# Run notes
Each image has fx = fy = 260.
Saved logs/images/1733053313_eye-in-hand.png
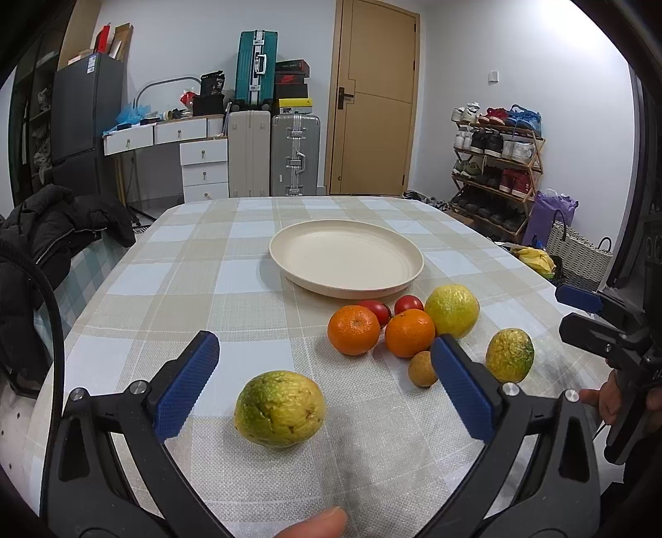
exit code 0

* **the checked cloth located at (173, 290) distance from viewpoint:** 0.30 metres.
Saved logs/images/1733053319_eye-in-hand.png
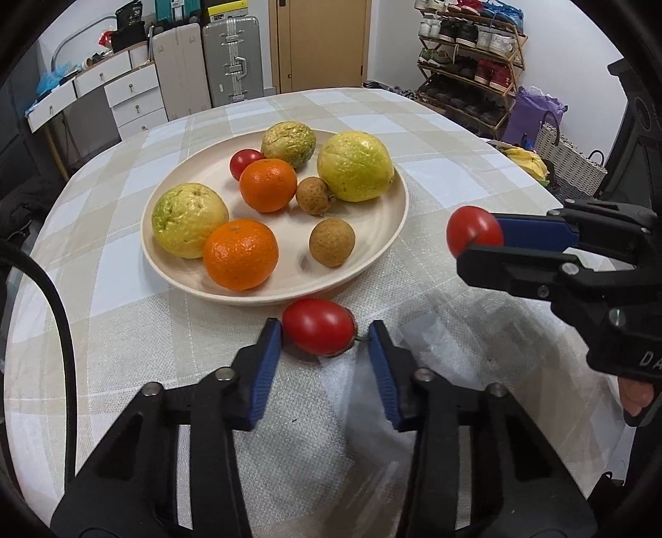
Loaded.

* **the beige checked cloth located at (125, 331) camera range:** 0.14 metres.
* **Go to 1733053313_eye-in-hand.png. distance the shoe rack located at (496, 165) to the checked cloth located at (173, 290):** 2.20 metres.
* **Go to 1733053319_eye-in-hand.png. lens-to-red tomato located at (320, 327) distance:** 0.12 metres.
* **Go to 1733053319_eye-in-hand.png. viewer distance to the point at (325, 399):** 0.13 metres.
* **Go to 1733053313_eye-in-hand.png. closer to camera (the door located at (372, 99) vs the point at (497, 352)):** The point at (497, 352).
